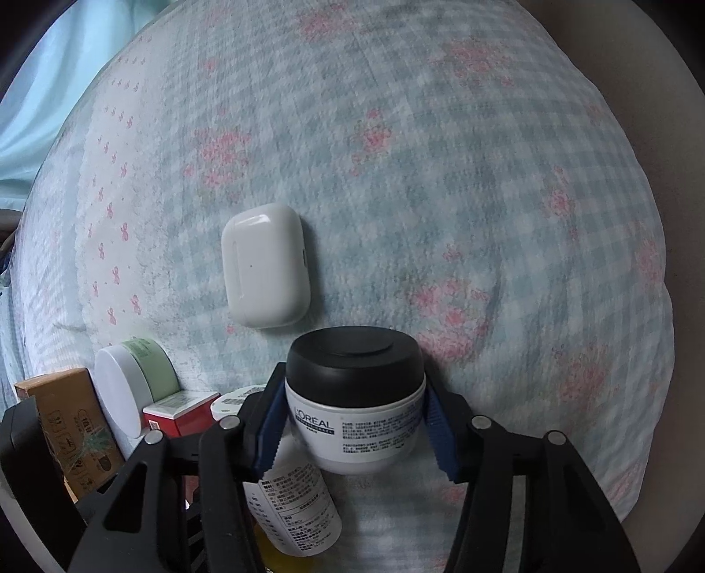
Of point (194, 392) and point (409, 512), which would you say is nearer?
point (409, 512)

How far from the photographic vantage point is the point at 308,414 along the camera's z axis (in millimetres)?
82

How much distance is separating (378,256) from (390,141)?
0.056 metres

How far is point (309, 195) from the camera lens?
4.74 inches

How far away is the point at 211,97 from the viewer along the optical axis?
4.97 inches

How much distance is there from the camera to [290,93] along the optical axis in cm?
11.7

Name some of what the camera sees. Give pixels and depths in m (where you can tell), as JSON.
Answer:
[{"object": "brown carton", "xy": [65, 423]}, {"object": "white earbud case", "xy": [264, 272], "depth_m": 0.113}, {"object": "round white-lidded green tin", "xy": [132, 387], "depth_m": 0.118}, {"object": "wall", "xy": [669, 132]}]

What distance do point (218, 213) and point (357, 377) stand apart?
117 mm

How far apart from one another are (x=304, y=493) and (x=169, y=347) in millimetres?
127

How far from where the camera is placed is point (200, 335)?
0.467 feet

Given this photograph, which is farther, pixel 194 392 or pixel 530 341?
pixel 194 392

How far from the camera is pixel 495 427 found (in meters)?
0.069

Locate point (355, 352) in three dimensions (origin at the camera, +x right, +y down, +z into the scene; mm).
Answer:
(1, 16, 85)

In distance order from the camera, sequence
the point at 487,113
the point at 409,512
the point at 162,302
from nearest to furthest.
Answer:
the point at 487,113 < the point at 409,512 < the point at 162,302

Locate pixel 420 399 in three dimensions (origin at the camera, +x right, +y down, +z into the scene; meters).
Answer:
(0.023, 0.034, 0.087)

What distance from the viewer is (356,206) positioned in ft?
0.382

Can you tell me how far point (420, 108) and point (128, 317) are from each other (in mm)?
240

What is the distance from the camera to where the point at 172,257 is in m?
0.141
